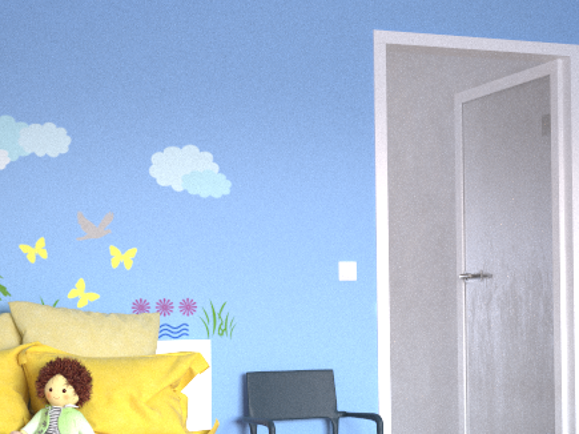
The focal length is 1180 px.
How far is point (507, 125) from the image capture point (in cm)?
591

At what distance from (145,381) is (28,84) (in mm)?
1360

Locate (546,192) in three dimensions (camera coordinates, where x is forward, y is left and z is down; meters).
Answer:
(5.59, -1.22, -0.11)

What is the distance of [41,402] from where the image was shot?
3.97 meters

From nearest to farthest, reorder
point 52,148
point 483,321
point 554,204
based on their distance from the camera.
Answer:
1. point 52,148
2. point 554,204
3. point 483,321

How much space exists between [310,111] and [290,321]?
2.94 ft

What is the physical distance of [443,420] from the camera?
22.3 ft

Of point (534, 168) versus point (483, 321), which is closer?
point (534, 168)

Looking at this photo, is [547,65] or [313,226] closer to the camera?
[313,226]

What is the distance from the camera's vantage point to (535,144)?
5.68 metres

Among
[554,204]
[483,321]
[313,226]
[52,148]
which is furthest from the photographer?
[483,321]

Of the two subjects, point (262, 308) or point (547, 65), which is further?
point (547, 65)

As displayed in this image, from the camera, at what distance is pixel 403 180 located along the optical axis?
7.41m

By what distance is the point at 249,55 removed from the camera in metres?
4.98

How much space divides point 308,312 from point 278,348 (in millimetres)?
199

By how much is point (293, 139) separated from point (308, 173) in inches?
6.2

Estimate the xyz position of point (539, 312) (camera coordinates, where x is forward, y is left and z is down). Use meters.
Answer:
(5.60, -1.20, 0.46)

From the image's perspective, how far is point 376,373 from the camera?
5.04 m

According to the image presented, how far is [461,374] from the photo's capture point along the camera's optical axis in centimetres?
623

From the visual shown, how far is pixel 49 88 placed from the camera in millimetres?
4697

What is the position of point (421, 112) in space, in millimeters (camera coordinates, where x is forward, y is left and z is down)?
(7195, -799, -628)

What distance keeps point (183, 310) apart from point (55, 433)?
1.10 meters

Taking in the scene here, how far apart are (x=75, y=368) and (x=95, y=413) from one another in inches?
7.9
